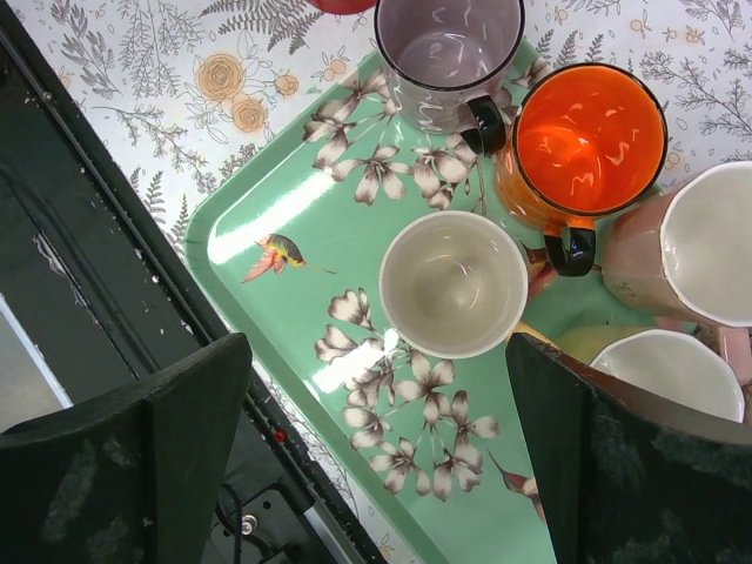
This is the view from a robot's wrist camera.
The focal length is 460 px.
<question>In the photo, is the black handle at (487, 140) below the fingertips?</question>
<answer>no</answer>
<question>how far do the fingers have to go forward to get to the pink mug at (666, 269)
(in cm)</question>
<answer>7.4 cm</answer>
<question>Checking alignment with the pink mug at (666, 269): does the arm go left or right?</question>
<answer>right</answer>
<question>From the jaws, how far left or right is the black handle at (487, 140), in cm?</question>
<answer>6.8 cm right</answer>
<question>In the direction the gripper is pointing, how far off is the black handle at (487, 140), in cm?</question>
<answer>16.9 cm</answer>
